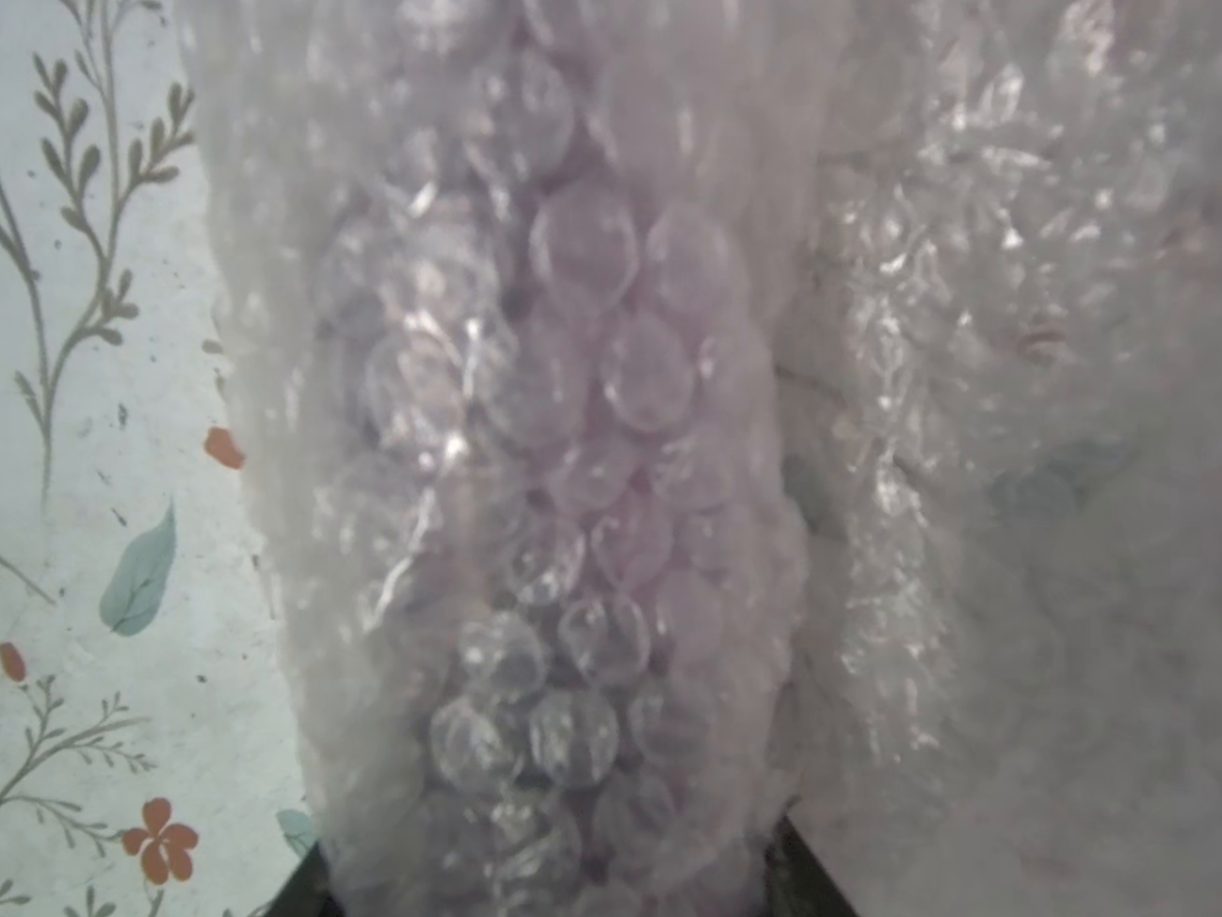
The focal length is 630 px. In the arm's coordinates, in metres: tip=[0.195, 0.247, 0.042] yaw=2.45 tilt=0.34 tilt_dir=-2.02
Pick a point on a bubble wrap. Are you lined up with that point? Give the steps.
Bubble wrap: pixel (1054, 401)
Going straight down, the gripper lands at: (579, 725)
Gap right in the picture ≈ 0.081 m
Gap up in the picture ≈ 0.061 m
Picture right, in the arm's axes = (cos(yaw), sin(yaw)) = (cos(2.45), sin(2.45)) = (-0.770, 0.638)
Picture up, in the arm's axes = (-sin(yaw), cos(yaw)) = (-0.638, -0.770)
Move = gap right * picture right + gap up * picture up = 0.081 * (-0.770, 0.638) + 0.061 * (-0.638, -0.770) = (-0.101, 0.005) m
Goal = tip + move = (0.195, 0.247) + (-0.101, 0.005) = (0.094, 0.252) m
Length of the move = sqrt((-0.101)^2 + 0.005^2) = 0.101 m
Lined up (within 0.02 m)? 0.101 >= 0.02, so no
